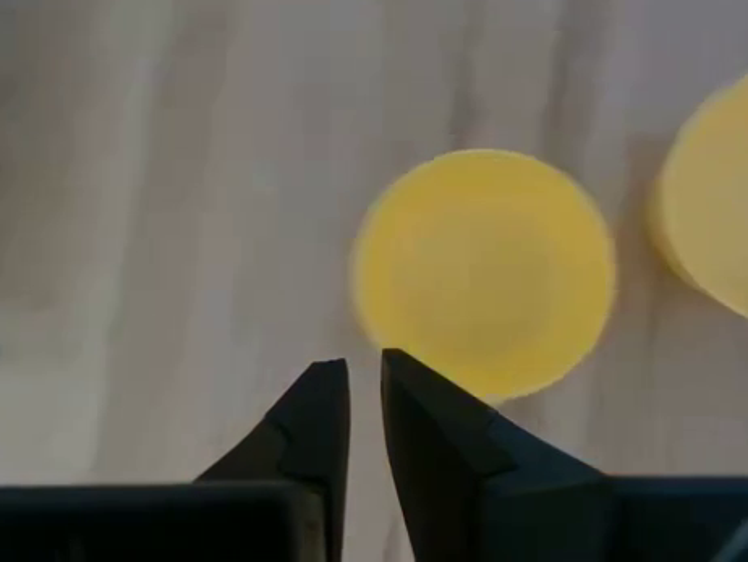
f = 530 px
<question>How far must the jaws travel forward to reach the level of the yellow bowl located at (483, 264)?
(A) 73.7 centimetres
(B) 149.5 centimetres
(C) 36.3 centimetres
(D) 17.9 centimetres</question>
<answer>(D) 17.9 centimetres</answer>
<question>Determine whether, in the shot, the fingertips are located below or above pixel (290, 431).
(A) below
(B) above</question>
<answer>(B) above</answer>
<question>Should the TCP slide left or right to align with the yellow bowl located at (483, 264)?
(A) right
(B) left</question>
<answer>(A) right</answer>
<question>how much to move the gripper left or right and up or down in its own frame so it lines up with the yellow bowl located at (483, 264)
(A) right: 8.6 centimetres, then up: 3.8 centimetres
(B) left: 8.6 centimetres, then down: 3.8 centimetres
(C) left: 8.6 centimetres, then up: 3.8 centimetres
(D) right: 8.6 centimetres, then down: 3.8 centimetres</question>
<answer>(D) right: 8.6 centimetres, then down: 3.8 centimetres</answer>
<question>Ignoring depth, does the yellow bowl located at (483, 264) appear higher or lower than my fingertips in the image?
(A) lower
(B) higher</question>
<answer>(B) higher</answer>
